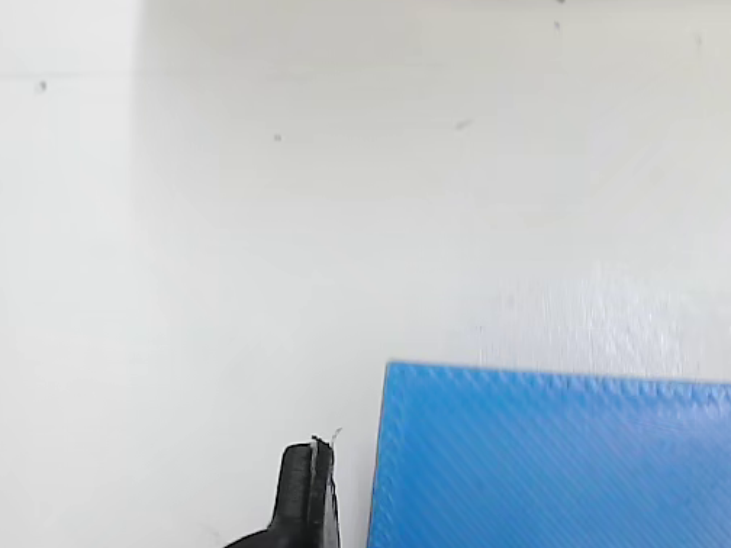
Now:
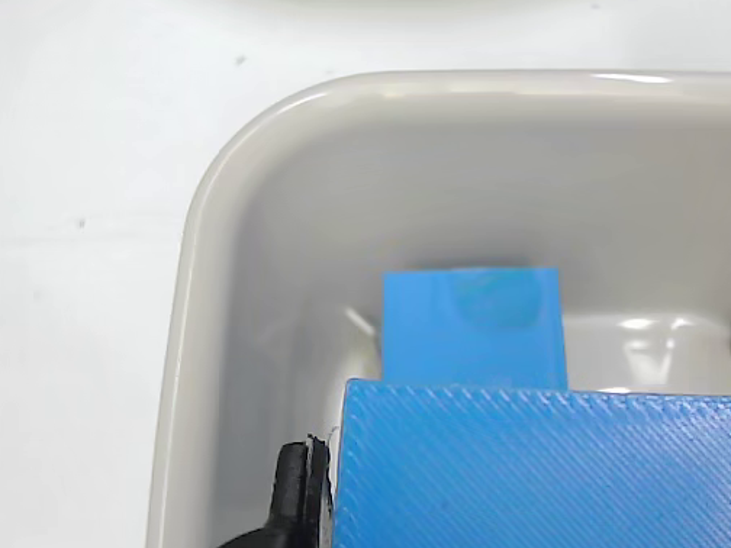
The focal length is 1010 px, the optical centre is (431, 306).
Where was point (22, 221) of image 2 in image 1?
out of view
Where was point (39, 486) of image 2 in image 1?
out of view
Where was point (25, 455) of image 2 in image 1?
out of view
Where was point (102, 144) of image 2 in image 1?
out of view
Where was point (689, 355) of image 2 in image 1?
out of view
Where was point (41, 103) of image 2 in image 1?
out of view
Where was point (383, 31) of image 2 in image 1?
out of view
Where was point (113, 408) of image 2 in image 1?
out of view
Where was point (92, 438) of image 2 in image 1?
out of view
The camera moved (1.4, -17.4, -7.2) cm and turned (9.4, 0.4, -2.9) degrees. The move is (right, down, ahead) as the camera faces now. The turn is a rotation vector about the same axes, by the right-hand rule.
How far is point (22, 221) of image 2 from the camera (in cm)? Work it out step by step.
Match in image 1: out of view, so can't triangulate
Estimated depth ≈ 34.7 cm
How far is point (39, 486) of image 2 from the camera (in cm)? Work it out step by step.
Match in image 1: out of view, so can't triangulate
Estimated depth ≈ 29.8 cm
